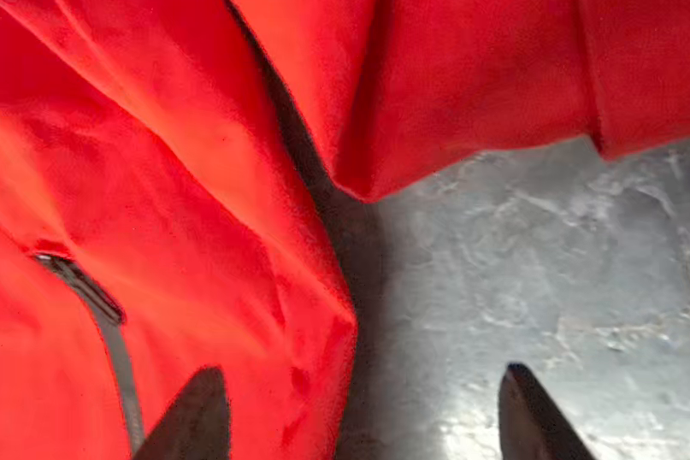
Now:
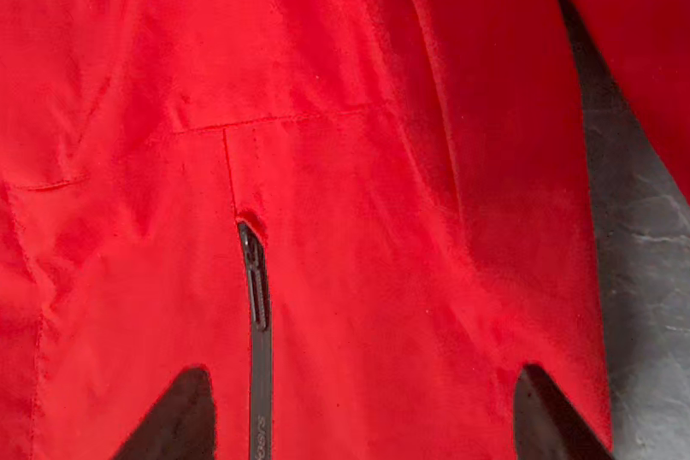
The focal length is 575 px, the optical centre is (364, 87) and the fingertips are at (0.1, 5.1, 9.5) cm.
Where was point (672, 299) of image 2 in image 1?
[382, 226]
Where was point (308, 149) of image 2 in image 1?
[63, 171]
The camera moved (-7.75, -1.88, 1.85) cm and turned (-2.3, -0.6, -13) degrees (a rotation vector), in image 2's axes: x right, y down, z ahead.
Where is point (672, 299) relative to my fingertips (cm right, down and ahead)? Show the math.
In image 1: (382, 226)
Lens distortion: small
With the camera's turn undone = (382, 226) rotated by (2.3, 0.6, 13) degrees = (359, 203)
Disparity in x = 359 - 672 = -313 px
Pixels from centre = 359 - 364 = -5 px
Depth = (focal length × move right - pixels from centre × move ahead) / disparity = (575 × (-7.75) - (-5) × 1.85) / (-313) = (-4456.25 - (-9.25)) / (-313) = -4447 / (-313) = 14.2 cm
Right of the camera ≈ 7.6 cm
Down from the camera ≈ 4.9 cm
Offset = (right, down, depth) - fingertips = (7.6, 4.9, 14.2) - (0.1, 5.1, 9.5) = (7.5, -0.2, 4.7) cm
Is that point where the fingertips would close? no
